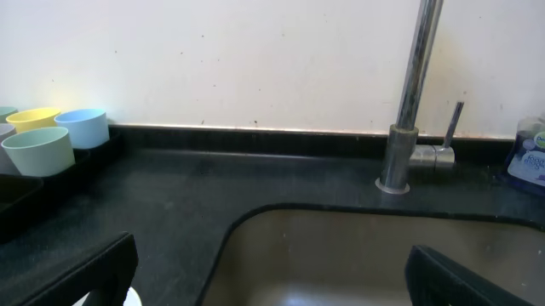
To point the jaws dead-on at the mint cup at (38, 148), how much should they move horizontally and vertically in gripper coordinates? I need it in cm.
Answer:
The sideways and vertical offset from the gripper's axis to the mint cup at (38, 148) is 31.4cm to the left and 8.9cm down.
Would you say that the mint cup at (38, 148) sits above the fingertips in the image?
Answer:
Yes.
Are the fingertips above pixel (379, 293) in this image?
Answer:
Yes.
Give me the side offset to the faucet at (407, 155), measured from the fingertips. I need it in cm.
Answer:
Roughly 17.8cm to the right for the faucet at (407, 155).
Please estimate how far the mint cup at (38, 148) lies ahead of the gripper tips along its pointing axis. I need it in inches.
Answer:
10.0in.
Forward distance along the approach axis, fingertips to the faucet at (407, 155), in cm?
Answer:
Something like 26.2cm.
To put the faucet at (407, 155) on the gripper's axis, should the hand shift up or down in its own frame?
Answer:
In the end effector's frame, the vertical direction toward the faucet at (407, 155) is down.
